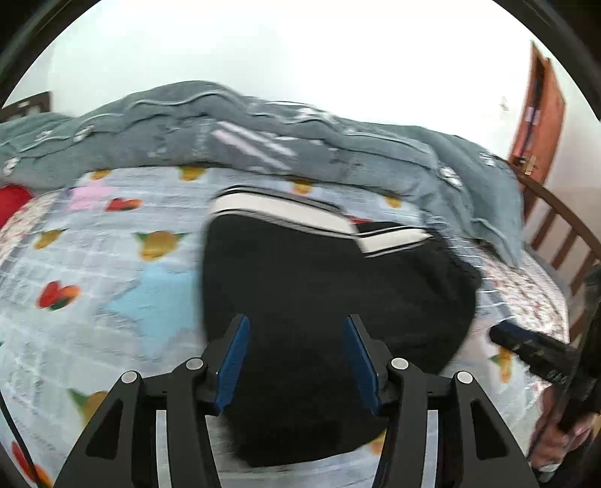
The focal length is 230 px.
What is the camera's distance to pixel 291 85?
587 millimetres

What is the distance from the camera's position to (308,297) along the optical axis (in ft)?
0.728

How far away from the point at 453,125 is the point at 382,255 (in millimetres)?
871

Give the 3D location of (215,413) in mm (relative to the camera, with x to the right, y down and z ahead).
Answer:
(-27, 51, 62)

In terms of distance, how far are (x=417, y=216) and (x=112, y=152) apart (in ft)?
2.660

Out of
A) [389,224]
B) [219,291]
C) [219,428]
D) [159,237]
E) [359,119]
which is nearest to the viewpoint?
[219,428]

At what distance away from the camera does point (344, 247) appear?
0.292m

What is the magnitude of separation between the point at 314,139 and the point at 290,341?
434 mm

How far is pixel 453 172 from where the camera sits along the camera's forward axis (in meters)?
0.562

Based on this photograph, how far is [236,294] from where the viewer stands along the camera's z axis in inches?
7.96

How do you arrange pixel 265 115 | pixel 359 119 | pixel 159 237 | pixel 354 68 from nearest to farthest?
pixel 159 237
pixel 265 115
pixel 354 68
pixel 359 119

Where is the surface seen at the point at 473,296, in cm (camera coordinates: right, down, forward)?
(26.2, 5.4, 26.6)

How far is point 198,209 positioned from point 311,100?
55.2 cm

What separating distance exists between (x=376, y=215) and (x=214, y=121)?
1.390 feet

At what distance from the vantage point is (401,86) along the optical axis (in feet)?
1.951

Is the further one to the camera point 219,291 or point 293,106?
point 293,106

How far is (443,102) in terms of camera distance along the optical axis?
62.8 cm

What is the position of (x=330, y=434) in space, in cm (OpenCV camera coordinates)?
(2.6, 13.4, 13.9)

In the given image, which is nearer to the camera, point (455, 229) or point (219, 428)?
point (219, 428)

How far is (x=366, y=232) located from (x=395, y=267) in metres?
0.080

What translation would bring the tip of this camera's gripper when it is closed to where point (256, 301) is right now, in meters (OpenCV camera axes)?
(-0.036, 0.002, 0.073)

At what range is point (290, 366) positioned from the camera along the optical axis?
0.170 metres

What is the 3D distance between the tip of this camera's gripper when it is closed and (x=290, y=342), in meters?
0.063

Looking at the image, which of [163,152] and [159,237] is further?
[163,152]

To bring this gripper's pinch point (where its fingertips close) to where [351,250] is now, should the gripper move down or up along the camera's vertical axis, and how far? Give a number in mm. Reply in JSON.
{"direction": "up", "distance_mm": 47}

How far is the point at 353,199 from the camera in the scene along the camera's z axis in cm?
52.5

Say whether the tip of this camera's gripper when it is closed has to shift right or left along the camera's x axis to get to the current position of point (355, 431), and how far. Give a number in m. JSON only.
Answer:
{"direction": "right", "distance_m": 0.047}
